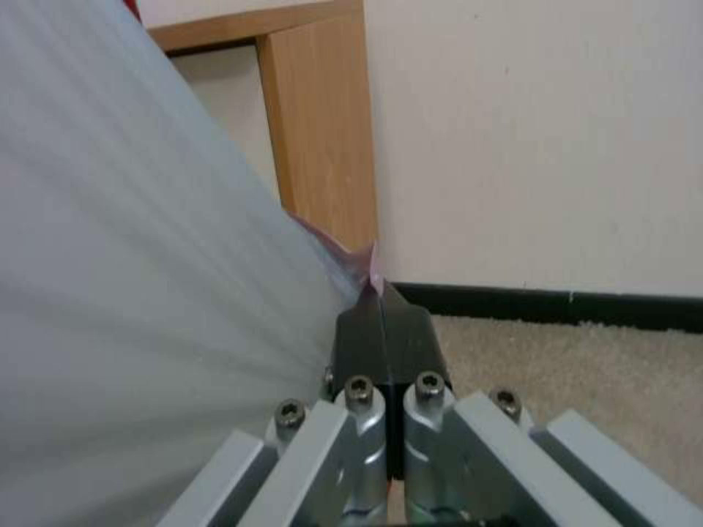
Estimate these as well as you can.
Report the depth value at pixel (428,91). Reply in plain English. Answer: About 60.6 cm from the camera.
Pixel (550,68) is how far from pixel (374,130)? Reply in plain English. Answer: It comes to 28.9 cm.
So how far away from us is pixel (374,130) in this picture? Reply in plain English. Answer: About 64.6 cm from the camera.
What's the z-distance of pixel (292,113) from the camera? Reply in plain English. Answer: The camera is 30.4 cm from pixel (292,113).
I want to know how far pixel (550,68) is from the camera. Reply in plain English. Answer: 55.7 cm.
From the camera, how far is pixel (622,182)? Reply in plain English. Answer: The depth is 60.0 cm.
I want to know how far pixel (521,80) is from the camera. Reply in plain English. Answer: Roughly 57.3 cm from the viewpoint.
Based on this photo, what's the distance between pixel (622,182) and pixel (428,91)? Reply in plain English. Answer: I'd say 34.9 cm.
